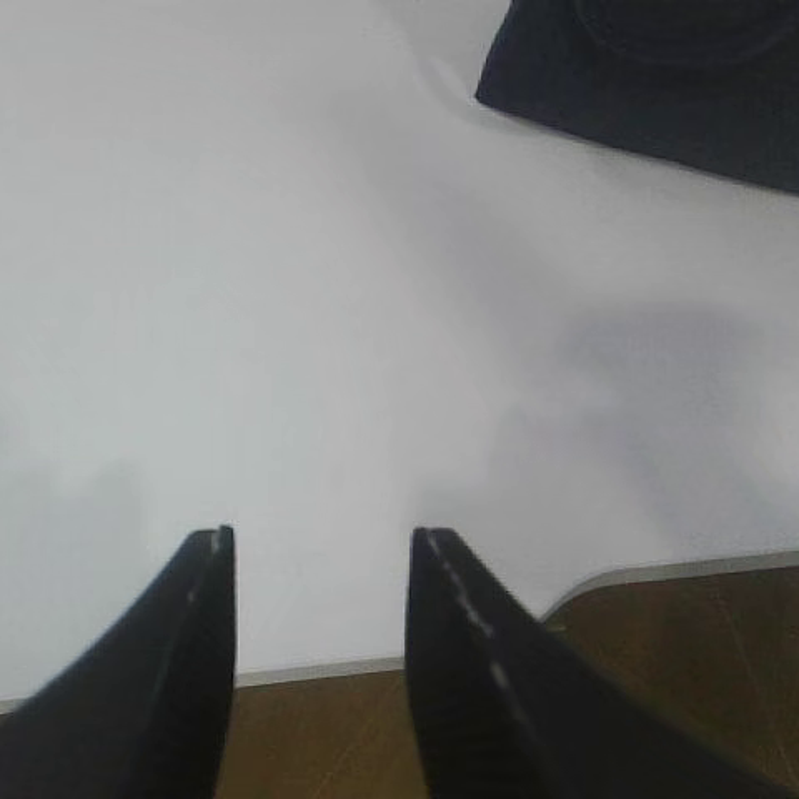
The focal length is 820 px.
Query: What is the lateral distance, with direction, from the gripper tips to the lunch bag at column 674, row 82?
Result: Right: 18.4 cm.
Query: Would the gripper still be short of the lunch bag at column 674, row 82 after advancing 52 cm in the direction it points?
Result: Nope.
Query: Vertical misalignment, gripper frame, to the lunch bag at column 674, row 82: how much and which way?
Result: Up: 6.2 cm.
